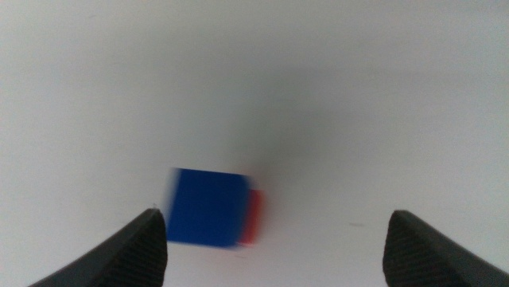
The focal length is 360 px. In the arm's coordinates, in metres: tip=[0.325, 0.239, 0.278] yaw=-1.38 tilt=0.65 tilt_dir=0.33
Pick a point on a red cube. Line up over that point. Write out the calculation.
Red cube: at (255, 217)
Spot straight below the gripper: (287, 246)
Offset right in the picture ~ -0.032 m
Offset up in the picture ~ 0.030 m
Picture right, in the arm's axes = (cos(yaw), sin(yaw)) = (cos(-1.38), sin(-1.38)) = (0.190, -0.982)
Picture up, in the arm's axes = (-sin(yaw), cos(yaw)) = (0.982, 0.190)
Move = offset right * picture right + offset up * picture up = -0.032 * (0.190, -0.982) + 0.030 * (0.982, 0.190) = (0.023, 0.037) m
Target = tip + move = (0.325, 0.239) + (0.023, 0.037) = (0.348, 0.276) m
Distance to move = sqrt(0.023**2 + 0.037**2) = 0.044 m
Lined up already (within 0.02 m)? 0.044 >= 0.02, so no
